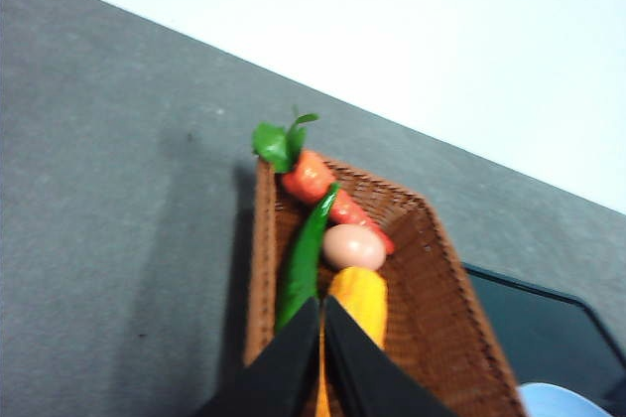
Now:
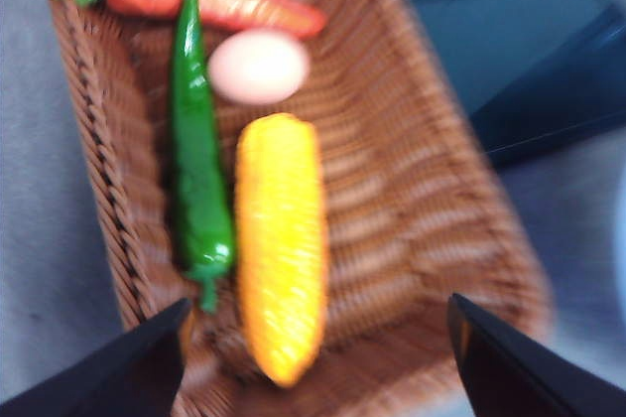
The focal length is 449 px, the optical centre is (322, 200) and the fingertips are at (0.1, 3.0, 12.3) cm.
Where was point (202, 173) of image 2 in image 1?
[306, 283]
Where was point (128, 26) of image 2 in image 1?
[280, 202]
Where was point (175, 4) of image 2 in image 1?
[321, 193]
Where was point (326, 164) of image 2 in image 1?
[388, 318]
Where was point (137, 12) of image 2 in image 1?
[298, 190]
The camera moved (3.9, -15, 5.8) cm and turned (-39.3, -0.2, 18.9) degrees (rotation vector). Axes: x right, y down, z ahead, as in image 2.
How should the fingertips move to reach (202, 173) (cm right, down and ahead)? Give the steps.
Same point in image 1: (306, 283)
Lens distortion: small
With the camera's turn undone = (306, 283) rotated by (39.3, 0.2, -18.9) degrees = (280, -40)
Shift in y = -40 - 173 = -213 px
Pixels from centre = -40 - 200 = -240 px
Depth = (focal length · move down - pixels from centre · move ahead) / shift = (449 · (-15) - (-240) · 5.8) / (-213) = (-6735 - (-1392)) / (-213) = -5343 / (-213) = 25.1 cm
Right of the camera = (x - centre x) · depth / focal length = (202 - 322) · 25.1 / 449 = -6.7 cm
Down from the camera = (y - centre y) · depth / focal length = (173 - 200) · 25.1 / 449 = -1.5 cm
Offset = (right, down, depth) - fingertips = (-6.7, -1.5, 25.1) - (0.1, 3.0, 12.3) = (-6.8, -4.5, 12.8) cm
Between the fingers? no
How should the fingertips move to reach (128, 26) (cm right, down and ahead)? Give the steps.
Same point in image 1: (280, 202)
Lens distortion: small
With the camera's turn undone = (280, 202) rotated by (39.3, 0.2, -18.9) degrees = (213, -136)
Shift in y = -136 - 26 = -162 px
Pixels from centre = -136 - 200 = -336 px
Depth = (focal length · move down - pixels from centre · move ahead) / shift = (449 · (-15) - (-336) · 5.8) / (-162) = (-6735 - (-1948.8)) / (-162) = -4786.2 / (-162) = 29.5 cm
Right of the camera ≈ -12.6 cm
Down from the camera ≈ -11.4 cm
Offset = (right, down, depth) - fingertips = (-12.6, -11.4, 29.5) - (0.1, 3.0, 12.3) = (-12.7, -14.4, 17.2) cm
Between the fingers? no
